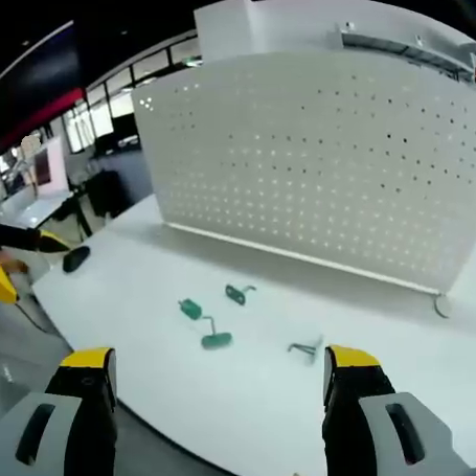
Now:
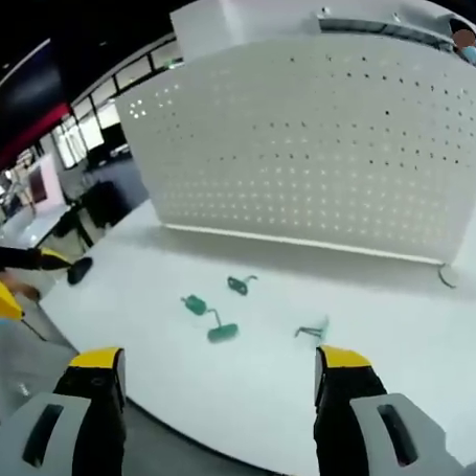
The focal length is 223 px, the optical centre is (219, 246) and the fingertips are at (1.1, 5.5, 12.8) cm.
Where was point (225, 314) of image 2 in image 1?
[220, 322]
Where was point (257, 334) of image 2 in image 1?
[252, 345]
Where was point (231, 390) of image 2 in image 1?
[222, 399]
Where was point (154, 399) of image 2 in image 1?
[144, 401]
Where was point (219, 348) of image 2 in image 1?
[212, 356]
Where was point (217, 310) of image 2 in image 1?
[213, 317]
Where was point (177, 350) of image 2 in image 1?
[169, 354]
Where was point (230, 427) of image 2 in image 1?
[219, 436]
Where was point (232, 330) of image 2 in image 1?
[226, 338]
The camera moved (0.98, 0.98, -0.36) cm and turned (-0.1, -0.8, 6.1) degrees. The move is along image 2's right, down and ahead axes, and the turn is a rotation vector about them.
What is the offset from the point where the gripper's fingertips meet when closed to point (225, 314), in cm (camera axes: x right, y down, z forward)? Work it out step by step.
In image 1: (220, 322)
Lens distortion: small
Corrected for the turn = (220, 322) rotated by (0.1, 0.8, -6.1) degrees = (231, 321)
Shift in y = 321 - 314 = 7 px, too small to triangulate
Estimated depth: about 33.8 cm
Right of the camera: about 0.9 cm
Down from the camera: about 10.7 cm
From the fingertips = (right, down, depth) - fingertips = (0.9, 10.7, 33.8) - (1.1, 5.5, 12.8) = (-0.2, 5.2, 21.0) cm
Is that point where the fingertips would close? no
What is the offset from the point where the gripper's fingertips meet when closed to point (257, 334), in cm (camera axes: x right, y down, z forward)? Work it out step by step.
In image 1: (252, 345)
Lens distortion: small
Corrected for the turn = (252, 345) rotated by (0.1, 0.8, -6.1) degrees = (265, 341)
Shift in x = 265 - 257 = 8 px, too small to triangulate
Estimated depth: about 29.6 cm
Right of the camera: about 5.4 cm
Down from the camera: about 12.5 cm
From the fingertips = (right, down, depth) - fingertips = (5.4, 12.5, 29.6) - (1.1, 5.5, 12.8) = (4.3, 7.0, 16.8) cm
Is that point where the fingertips would close? no
